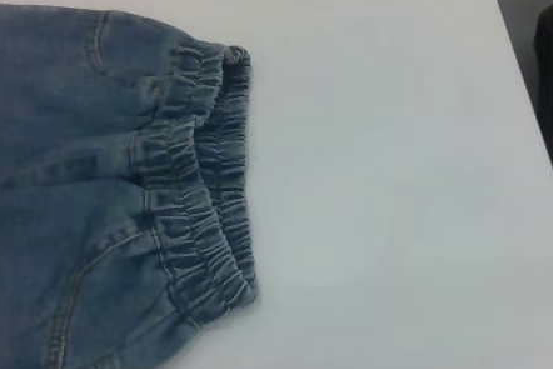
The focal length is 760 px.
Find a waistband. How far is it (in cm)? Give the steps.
Location: (203, 195)
Edge pixels: (141, 183), (245, 180)
Apparent size = sqrt((245 - 141)^2 + (183 - 180)^2) = 104 px
Physical size ≈ 7.3 cm
Depth = focal length * physical size / apparent size = 760 * 7.3 / 104 = 53.3 cm
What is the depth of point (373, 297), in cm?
48.6
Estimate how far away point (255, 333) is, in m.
0.477
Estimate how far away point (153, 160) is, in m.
0.543
